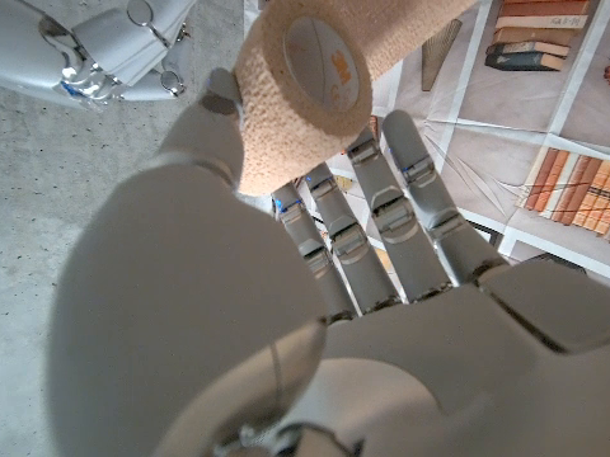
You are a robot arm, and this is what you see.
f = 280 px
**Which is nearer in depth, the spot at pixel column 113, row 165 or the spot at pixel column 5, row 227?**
The spot at pixel column 5, row 227

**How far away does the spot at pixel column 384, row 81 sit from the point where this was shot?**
About 64.9 centimeters

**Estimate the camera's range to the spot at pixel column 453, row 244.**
About 10.0 centimeters

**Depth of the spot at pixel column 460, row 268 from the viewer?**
About 9.4 centimeters

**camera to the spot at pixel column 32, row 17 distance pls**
About 16.5 centimeters

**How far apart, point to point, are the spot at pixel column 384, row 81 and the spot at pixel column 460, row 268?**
About 65.7 centimeters

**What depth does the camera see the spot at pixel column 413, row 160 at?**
About 11.7 centimeters

